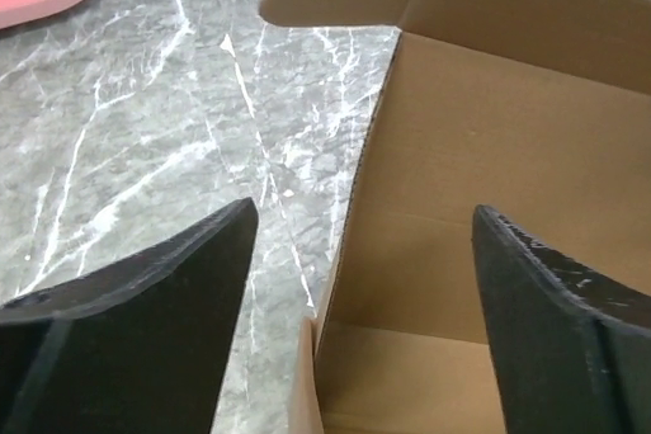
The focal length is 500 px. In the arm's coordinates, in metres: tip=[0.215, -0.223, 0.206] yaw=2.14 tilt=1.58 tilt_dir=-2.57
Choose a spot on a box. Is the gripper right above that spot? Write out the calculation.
Box: pixel (541, 100)
Going straight down, the gripper lands at: (273, 384)
Offset right in the picture ≈ 0.078 m
Offset up in the picture ≈ 0.076 m
Picture right, in the arm's axes = (cos(yaw), sin(yaw)) = (cos(2.14), sin(2.14)) = (-0.539, 0.842)
Picture up, in the arm's axes = (-sin(yaw), cos(yaw)) = (-0.842, -0.539)
Move = offset right × picture right + offset up × picture up = 0.078 × (-0.539, 0.842) + 0.076 × (-0.842, -0.539) = (-0.106, 0.025) m
Goal = tip + move = (0.215, -0.223) + (-0.106, 0.025) = (0.109, -0.198) m
Distance to move = √((-0.106)² + 0.025²) = 0.109 m
Lined up (within 0.02 m)? 0.109 ≥ 0.02, so no
